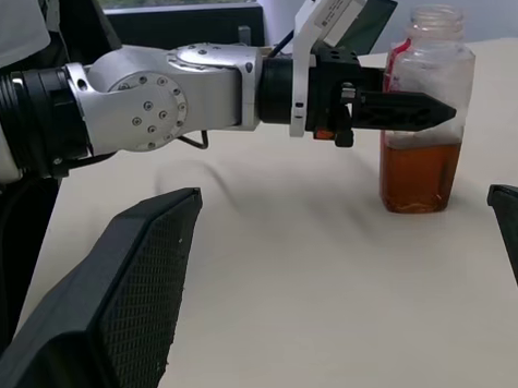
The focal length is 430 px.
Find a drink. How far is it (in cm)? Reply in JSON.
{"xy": [420, 171], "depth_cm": 34.6}
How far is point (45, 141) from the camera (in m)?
0.267
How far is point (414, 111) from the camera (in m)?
0.311
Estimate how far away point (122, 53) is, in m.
0.286
